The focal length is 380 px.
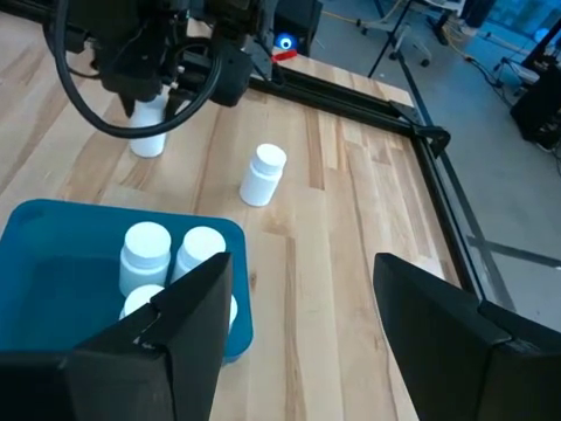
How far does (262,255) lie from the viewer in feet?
1.39

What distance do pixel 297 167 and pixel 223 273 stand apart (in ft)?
1.52

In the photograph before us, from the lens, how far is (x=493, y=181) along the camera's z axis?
98.40 inches

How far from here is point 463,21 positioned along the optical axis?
375.8cm

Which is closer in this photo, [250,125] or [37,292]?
[37,292]

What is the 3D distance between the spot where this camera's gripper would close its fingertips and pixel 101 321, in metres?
0.28

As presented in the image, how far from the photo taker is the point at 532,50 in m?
3.93

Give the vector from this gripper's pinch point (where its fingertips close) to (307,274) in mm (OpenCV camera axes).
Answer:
(21, 53, 319)

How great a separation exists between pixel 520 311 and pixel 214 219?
191.7 centimetres

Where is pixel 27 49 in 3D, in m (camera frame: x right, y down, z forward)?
(-0.353, -0.224, 0.520)

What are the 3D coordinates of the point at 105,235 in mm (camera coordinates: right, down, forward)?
(-158, 23, 342)

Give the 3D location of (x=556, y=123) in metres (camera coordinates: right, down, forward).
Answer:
(2.193, -0.691, 3.014)

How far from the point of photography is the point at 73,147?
43.5 centimetres

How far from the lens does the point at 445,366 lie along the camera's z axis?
75mm

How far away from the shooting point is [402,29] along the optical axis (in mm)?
3527

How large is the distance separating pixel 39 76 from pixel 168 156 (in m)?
0.21

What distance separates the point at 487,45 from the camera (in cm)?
433.5

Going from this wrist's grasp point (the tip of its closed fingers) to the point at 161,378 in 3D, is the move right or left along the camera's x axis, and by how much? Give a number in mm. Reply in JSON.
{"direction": "left", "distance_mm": 25}

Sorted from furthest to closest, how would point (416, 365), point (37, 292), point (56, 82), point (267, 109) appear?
point (267, 109), point (56, 82), point (37, 292), point (416, 365)

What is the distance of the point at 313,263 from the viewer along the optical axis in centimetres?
44.1

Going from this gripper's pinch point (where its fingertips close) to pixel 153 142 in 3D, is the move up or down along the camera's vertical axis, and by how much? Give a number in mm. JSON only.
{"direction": "up", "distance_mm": 97}

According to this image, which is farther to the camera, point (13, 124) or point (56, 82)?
point (56, 82)

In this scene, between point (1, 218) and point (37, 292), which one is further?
point (1, 218)

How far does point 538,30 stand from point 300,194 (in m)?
4.94

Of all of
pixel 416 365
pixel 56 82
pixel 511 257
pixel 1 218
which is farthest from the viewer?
pixel 511 257

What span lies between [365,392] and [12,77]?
0.56 m

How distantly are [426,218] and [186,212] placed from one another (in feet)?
1.15
